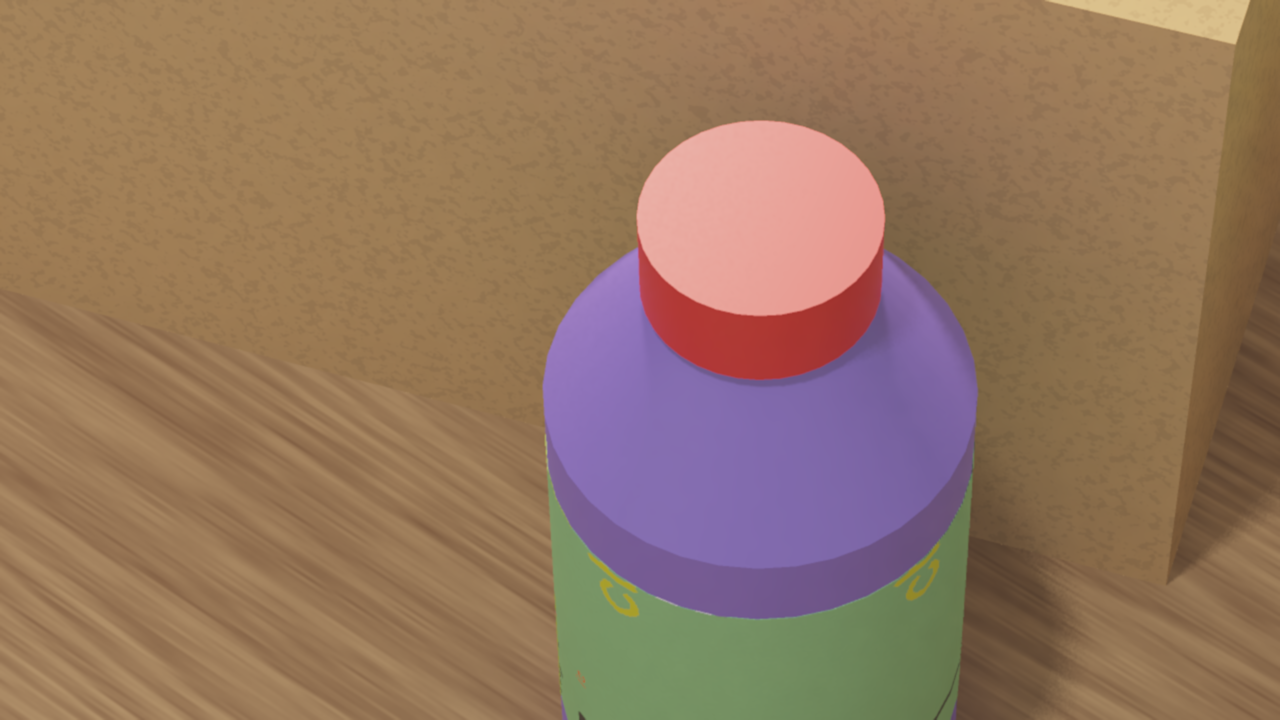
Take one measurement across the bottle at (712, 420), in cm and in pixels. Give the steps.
Real size ≈ 5.4 cm
Edges: (545, 420), (975, 420)
Size in the image = 975 − 545 = 430 px
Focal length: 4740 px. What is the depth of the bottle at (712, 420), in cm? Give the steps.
Depth = focal length × real size ÷ size in the image = 4740 × 5.4 ÷ 430 = 59.5 cm
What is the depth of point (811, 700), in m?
0.611
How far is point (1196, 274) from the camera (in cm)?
62.0
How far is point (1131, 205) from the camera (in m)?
0.613
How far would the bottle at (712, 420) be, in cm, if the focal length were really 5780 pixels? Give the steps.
Depth = focal length × real size ÷ size in the image = 5780 × 5.4 ÷ 430 = 72.6 cm
